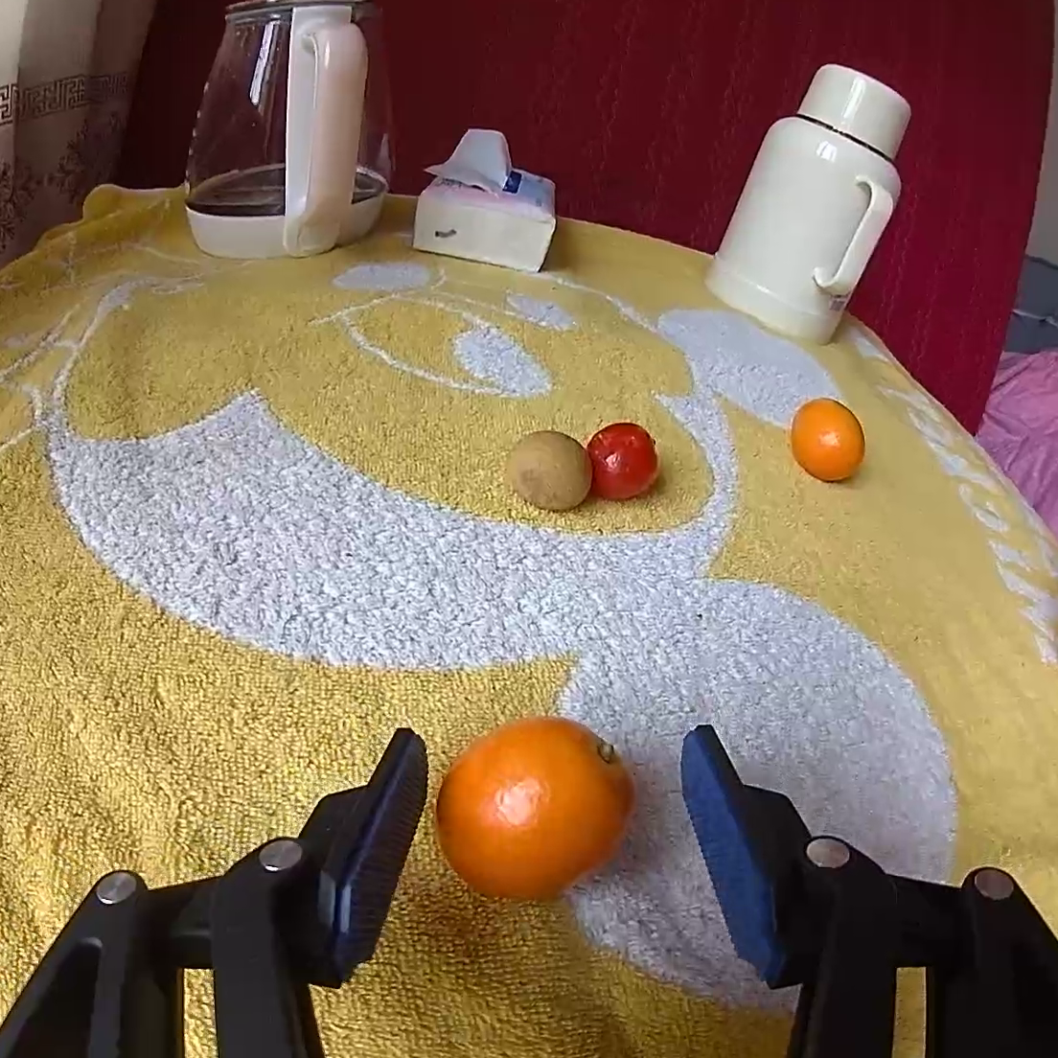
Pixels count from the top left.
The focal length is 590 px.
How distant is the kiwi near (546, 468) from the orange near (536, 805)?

4.8in

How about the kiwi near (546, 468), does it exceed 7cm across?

no

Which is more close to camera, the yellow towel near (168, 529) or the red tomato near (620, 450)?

the yellow towel

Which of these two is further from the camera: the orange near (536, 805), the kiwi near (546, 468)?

the kiwi

